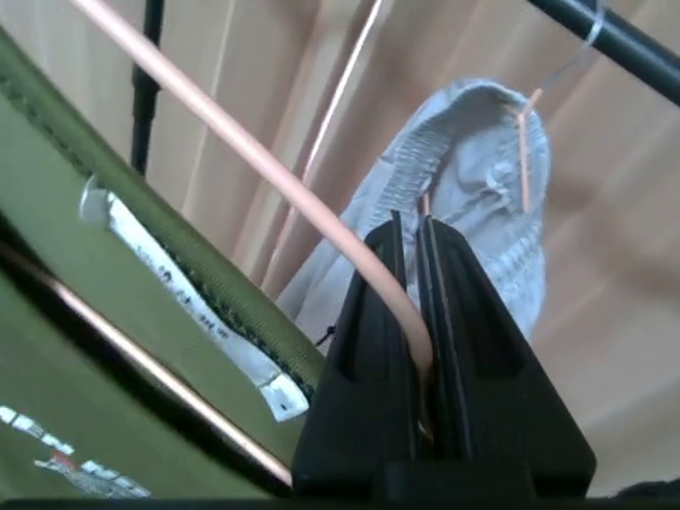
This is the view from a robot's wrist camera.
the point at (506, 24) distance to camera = 58 centimeters.
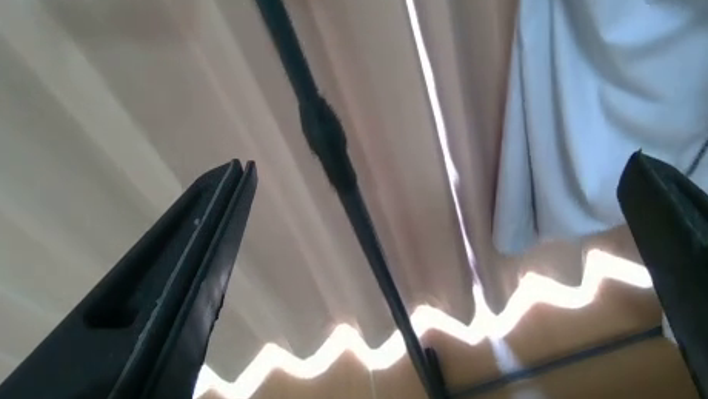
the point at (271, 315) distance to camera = 118 centimeters.
